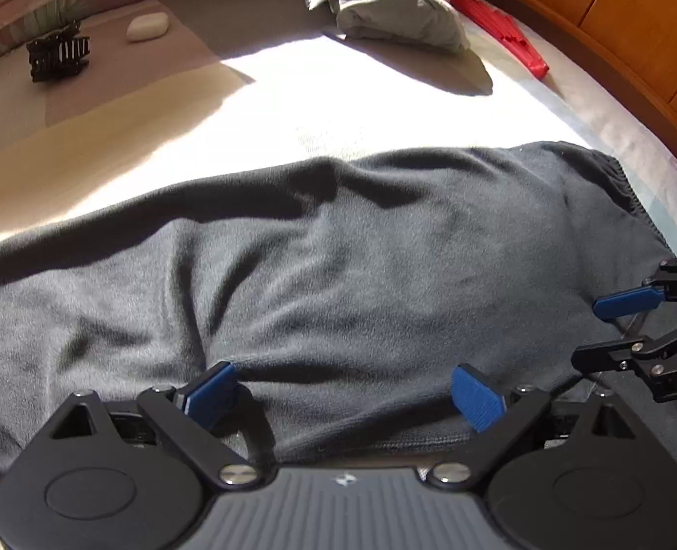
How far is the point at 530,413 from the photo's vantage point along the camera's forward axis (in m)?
0.080

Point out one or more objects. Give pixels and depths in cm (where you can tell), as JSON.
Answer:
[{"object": "black hair clip", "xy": [59, 52]}, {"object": "dark grey knit sweater", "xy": [349, 264], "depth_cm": 20.0}, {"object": "folded light grey garment", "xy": [388, 2], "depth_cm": 29.8}]

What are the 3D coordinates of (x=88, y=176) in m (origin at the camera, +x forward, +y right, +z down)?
(0.196, -0.168, -0.067)

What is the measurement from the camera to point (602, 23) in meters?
0.479

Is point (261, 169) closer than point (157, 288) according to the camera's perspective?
No

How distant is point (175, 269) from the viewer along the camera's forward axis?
17.4 centimetres

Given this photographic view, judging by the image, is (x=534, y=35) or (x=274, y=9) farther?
(x=534, y=35)

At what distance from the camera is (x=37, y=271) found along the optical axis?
15.7 centimetres

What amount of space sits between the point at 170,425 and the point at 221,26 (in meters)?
0.415

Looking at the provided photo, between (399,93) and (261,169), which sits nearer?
(261,169)

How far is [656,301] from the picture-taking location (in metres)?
0.179

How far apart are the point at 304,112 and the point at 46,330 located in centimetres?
23.0

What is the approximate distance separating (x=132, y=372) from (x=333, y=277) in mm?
114

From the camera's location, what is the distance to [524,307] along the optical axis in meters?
0.207

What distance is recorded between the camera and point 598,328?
21.1cm

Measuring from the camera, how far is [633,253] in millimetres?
266

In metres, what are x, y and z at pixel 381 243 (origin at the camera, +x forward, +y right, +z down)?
(0.213, 0.025, -0.019)

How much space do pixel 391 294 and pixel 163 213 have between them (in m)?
0.136
